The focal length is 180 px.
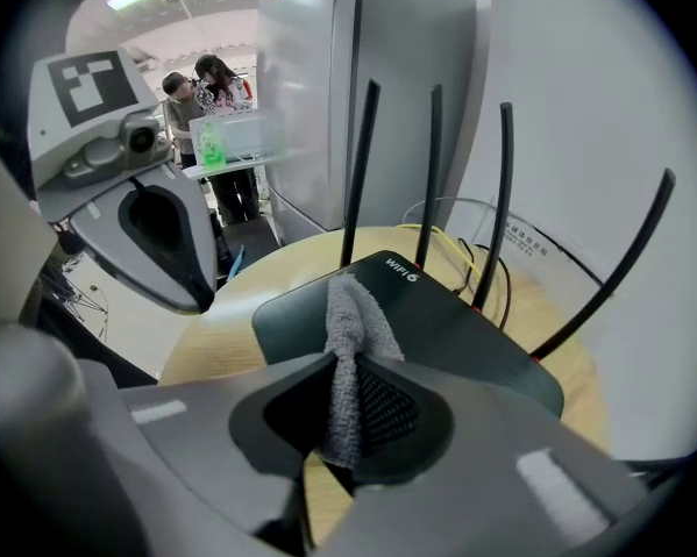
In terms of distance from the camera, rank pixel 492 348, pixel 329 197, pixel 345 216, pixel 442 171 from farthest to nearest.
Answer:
pixel 442 171, pixel 345 216, pixel 329 197, pixel 492 348

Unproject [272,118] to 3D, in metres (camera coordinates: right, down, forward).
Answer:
(-0.218, -0.465, 0.371)

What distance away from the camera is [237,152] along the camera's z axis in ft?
2.09

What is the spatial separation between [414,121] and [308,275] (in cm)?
42.8

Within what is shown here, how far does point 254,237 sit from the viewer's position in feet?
2.22

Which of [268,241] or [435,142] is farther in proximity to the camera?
[268,241]

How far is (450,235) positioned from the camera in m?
0.43

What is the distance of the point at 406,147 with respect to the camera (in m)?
0.35

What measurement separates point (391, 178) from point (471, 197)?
0.644ft

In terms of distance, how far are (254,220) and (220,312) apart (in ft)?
2.49

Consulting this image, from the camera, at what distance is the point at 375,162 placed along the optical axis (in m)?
0.33

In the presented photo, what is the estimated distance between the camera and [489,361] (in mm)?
113

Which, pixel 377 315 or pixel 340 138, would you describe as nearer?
pixel 377 315

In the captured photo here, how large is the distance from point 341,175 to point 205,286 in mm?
299

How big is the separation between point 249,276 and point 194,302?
0.14 m

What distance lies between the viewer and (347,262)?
7.75 inches

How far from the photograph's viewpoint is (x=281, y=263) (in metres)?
0.24

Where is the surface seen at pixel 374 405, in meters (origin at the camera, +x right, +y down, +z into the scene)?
(0.014, 0.069, 0.084)

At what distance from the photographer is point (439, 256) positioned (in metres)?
0.28

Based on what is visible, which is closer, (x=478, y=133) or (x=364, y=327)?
(x=364, y=327)

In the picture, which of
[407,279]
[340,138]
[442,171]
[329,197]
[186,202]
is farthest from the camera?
[442,171]

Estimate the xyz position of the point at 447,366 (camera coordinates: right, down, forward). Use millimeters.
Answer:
(72, 65, 112)

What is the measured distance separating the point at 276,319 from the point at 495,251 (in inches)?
7.63
